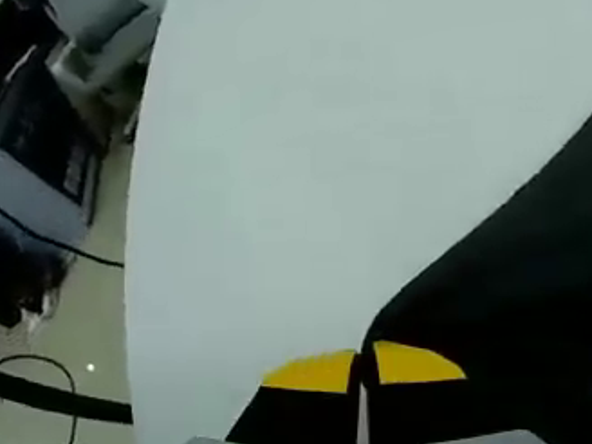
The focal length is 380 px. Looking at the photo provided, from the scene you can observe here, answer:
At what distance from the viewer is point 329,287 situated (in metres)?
0.200

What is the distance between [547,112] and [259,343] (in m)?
0.210

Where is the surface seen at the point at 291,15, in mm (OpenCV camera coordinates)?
(-10, -209, 351)

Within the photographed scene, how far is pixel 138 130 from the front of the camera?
1.263 ft

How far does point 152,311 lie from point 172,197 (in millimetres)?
93

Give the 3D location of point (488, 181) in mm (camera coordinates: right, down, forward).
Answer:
(99, -20, 181)

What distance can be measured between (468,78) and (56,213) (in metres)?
1.937

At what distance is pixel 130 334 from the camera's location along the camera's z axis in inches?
10.01

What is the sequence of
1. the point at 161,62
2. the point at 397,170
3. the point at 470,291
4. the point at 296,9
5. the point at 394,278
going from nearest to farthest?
1. the point at 470,291
2. the point at 394,278
3. the point at 397,170
4. the point at 296,9
5. the point at 161,62

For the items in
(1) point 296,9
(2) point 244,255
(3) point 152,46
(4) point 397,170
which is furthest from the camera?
(3) point 152,46

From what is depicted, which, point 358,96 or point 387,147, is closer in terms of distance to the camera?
point 387,147

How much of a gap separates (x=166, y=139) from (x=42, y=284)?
197.3 centimetres

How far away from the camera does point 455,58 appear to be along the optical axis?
227 millimetres

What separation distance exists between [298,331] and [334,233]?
57 mm

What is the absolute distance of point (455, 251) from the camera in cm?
16.9

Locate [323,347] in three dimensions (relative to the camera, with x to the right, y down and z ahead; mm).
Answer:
(13, 64, 187)

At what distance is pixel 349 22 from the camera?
0.300 meters

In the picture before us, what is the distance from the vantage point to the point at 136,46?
1501 mm

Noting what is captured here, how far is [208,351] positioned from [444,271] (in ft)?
0.468

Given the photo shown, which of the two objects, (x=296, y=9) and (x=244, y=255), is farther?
(x=296, y=9)

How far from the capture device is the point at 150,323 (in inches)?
9.86

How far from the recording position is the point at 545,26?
0.661ft

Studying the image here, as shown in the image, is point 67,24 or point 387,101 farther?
point 67,24
